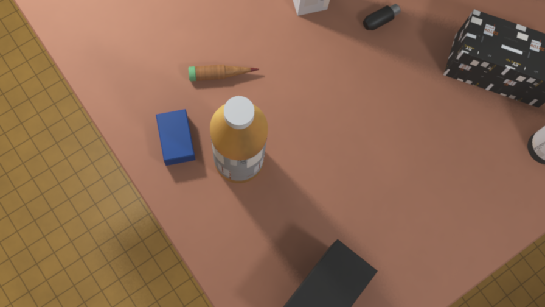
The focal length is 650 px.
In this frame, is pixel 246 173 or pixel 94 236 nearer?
pixel 246 173

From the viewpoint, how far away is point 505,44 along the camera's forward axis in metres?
0.794

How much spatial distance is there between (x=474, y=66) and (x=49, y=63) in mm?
1162

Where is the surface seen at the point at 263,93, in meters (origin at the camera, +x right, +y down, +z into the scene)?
(-0.011, -0.077, 0.839)

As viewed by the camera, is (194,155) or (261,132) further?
(194,155)

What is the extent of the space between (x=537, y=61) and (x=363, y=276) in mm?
339

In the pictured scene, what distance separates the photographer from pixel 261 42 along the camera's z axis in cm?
85.8

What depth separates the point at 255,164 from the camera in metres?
0.743

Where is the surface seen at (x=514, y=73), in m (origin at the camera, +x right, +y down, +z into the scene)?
(0.294, -0.097, 0.792)

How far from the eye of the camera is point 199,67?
82.6cm

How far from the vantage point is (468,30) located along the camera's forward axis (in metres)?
0.797

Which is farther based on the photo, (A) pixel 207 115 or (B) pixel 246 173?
(A) pixel 207 115

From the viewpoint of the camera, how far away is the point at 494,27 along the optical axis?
0.800m

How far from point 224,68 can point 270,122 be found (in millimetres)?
89

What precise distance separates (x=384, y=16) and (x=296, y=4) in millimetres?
116

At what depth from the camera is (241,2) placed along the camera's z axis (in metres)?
0.872

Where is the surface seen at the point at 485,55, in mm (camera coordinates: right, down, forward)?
(257, -119, 789)

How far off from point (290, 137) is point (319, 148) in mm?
40

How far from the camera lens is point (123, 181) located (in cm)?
156.6

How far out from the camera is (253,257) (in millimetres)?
782

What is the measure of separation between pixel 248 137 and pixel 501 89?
370mm

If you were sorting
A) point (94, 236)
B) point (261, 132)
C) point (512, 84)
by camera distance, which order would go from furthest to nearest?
point (94, 236) → point (512, 84) → point (261, 132)

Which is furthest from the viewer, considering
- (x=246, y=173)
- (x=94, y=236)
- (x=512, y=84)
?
(x=94, y=236)
